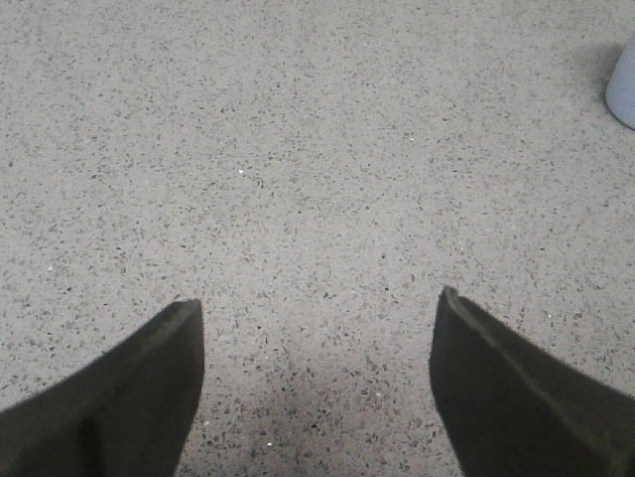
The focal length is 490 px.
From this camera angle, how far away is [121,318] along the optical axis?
0.801ft

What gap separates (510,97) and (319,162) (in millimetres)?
152

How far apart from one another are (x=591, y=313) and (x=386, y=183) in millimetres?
134

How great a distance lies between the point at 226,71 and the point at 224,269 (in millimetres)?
152

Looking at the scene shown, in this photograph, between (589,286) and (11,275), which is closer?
(11,275)

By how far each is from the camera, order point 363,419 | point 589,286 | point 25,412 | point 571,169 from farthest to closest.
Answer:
point 571,169 → point 589,286 → point 363,419 → point 25,412

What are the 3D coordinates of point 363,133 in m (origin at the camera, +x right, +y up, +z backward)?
(0.030, 0.055, -0.321)

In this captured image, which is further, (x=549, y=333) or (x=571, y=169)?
(x=571, y=169)

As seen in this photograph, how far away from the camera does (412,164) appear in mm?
311

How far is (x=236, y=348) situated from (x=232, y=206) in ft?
0.273

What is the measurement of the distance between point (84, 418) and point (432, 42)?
0.366 m

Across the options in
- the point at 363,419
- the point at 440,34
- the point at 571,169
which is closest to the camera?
the point at 363,419

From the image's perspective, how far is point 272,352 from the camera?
24.1 centimetres

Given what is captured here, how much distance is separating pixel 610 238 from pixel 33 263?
12.84 inches

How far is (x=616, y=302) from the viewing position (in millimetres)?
272

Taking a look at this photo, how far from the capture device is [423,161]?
313 millimetres

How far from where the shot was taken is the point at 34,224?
0.267 meters

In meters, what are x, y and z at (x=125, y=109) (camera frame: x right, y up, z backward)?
(-0.124, 0.068, -0.314)

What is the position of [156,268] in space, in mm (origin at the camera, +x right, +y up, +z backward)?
(-86, -28, -259)

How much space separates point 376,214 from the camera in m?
0.289

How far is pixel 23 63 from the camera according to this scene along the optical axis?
0.327 metres

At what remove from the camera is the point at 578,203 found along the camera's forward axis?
306 mm

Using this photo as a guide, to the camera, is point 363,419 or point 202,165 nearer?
point 363,419
